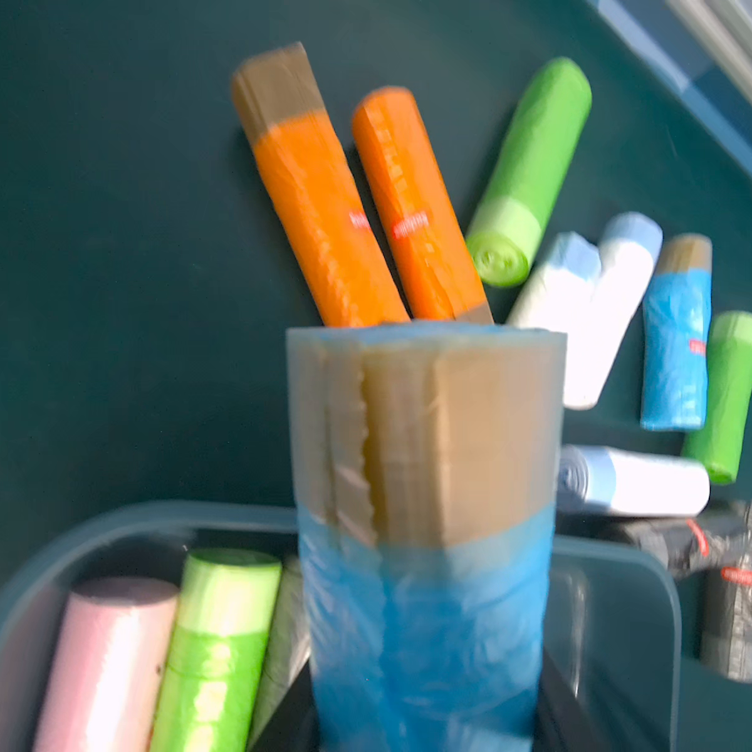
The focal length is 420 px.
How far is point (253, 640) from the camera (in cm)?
19.0
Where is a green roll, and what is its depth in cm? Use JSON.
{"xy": [514, 207], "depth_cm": 26.0}
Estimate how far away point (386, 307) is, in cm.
22.1
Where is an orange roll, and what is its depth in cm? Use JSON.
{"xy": [439, 277], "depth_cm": 23.5}
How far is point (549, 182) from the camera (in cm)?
27.5
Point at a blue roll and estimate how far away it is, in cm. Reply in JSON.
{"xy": [677, 309], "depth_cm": 33.1}
